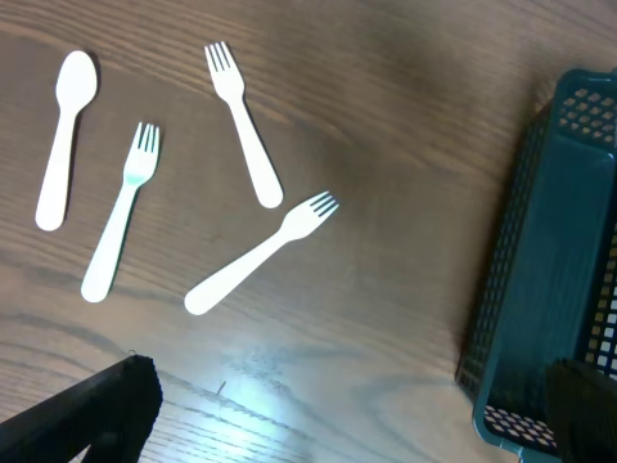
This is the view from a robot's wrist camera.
From the jaws, how far left or right is the loose spoon? Answer in a sentence.
It's 0.254 m to the left.
how much further does the gripper need to advance to be level with the loose spoon
Tell me briefly.
0.294 m along the approach axis.
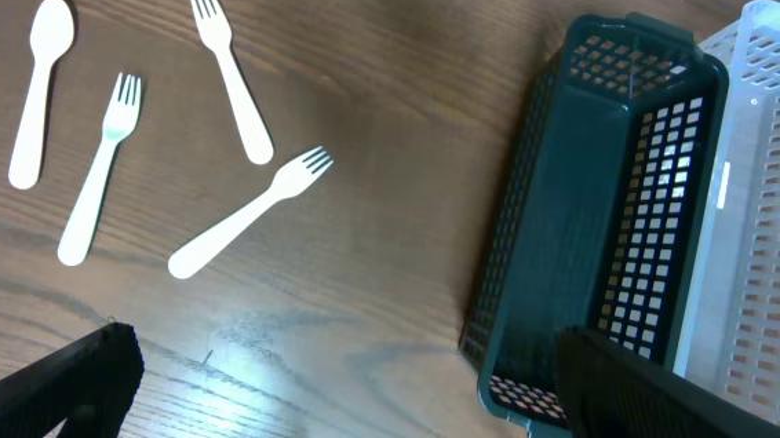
From the jaws, how far left or right is the white spoon? Answer in a sentence.
It's 0.251 m to the left.
how much further does the gripper need to advance to be level with the green basket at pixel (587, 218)
Tell me briefly.
0.277 m along the approach axis.
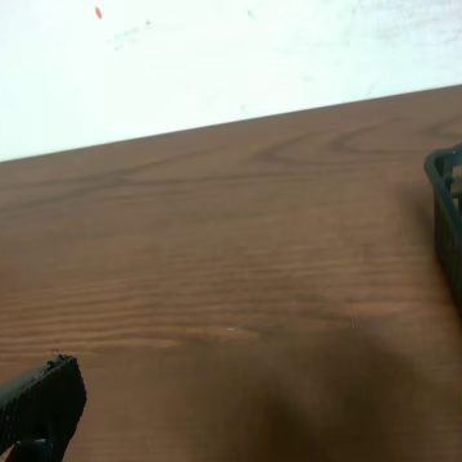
From the jaws, how far left or right is the green basket at pixel (461, 220)? Answer in a sentence.
It's 0.124 m to the right.
how much further does the gripper need to advance to be level with the green basket at pixel (461, 220)
Tell me briefly.
0.177 m along the approach axis.
